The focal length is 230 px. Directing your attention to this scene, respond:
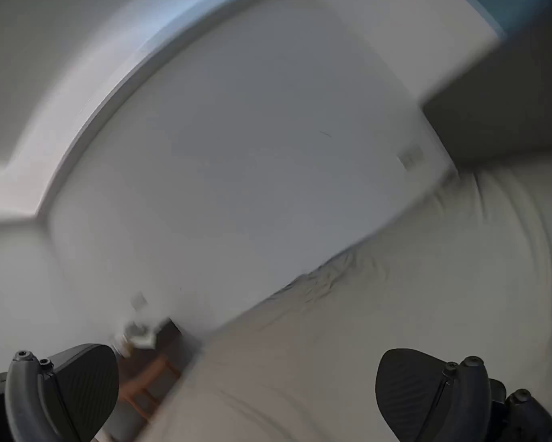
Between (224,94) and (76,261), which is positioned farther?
(76,261)

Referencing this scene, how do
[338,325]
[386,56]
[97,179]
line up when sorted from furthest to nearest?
[97,179]
[386,56]
[338,325]

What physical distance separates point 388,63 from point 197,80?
1.29 m

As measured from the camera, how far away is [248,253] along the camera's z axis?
1.42 meters

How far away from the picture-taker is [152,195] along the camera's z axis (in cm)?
145.3

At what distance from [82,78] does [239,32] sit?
1.30 m

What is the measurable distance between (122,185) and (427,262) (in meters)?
1.91

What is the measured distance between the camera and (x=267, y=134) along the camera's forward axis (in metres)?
1.33

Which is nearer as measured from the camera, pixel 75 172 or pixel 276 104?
pixel 276 104

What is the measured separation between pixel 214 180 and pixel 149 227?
0.60 metres

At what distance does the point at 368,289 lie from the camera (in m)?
0.75

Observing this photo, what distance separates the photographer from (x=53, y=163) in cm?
139.4

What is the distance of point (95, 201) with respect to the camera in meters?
1.52

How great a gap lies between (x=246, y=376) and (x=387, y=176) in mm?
1267

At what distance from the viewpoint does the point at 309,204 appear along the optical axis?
134.4 cm

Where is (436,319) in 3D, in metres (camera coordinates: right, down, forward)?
(0.378, 0.217, 0.416)

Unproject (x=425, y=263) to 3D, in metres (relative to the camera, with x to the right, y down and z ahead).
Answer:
(0.493, 0.129, 0.647)

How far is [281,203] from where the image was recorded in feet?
4.47

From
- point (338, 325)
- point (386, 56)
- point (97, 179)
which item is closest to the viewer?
point (338, 325)

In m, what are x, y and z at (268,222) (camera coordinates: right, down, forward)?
(-0.044, 0.007, 1.382)

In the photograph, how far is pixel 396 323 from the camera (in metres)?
0.51

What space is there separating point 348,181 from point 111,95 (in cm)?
183.5

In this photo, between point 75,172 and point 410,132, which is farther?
point 75,172
